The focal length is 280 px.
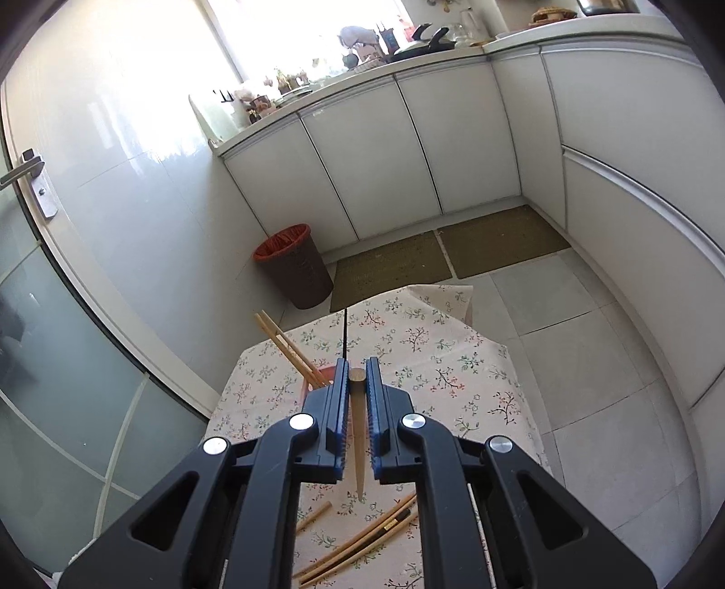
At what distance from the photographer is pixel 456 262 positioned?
1034 mm

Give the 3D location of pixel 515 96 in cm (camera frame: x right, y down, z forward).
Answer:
(57.2, -73.7, 69.0)

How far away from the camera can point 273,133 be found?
95.6cm

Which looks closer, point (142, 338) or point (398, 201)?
point (142, 338)

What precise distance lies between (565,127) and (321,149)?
894 mm

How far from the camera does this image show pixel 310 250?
1.084 metres

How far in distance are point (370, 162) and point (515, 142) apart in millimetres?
631

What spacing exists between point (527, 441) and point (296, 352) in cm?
35.4

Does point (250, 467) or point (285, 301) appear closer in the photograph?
point (250, 467)

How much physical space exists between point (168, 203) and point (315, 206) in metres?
0.637

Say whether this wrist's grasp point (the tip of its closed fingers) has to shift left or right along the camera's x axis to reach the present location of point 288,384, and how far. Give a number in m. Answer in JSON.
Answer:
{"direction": "left", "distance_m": 0.142}

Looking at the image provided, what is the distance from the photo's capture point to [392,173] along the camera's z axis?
41.94 inches

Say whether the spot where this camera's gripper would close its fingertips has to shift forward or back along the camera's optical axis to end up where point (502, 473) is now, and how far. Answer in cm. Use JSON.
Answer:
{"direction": "back", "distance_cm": 7.7}

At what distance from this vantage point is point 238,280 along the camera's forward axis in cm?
100.1

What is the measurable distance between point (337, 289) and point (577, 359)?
3.140ft

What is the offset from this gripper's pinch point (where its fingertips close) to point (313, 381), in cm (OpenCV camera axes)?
(-6.6, 8.4, 26.7)

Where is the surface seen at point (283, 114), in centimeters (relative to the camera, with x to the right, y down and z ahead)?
(-29.1, -72.3, 89.3)

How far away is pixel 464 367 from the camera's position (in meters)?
0.419

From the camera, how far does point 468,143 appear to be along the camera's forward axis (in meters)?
0.947

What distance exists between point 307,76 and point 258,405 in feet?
5.520

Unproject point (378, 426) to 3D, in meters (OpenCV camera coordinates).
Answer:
(0.006, 0.037, 0.076)

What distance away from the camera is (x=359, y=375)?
120 millimetres

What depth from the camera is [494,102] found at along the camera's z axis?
80.8 cm

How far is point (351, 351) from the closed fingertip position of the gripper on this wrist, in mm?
418

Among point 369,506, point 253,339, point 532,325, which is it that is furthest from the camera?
point 253,339

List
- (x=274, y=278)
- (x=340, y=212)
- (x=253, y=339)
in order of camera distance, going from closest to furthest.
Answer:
(x=253, y=339) < (x=274, y=278) < (x=340, y=212)
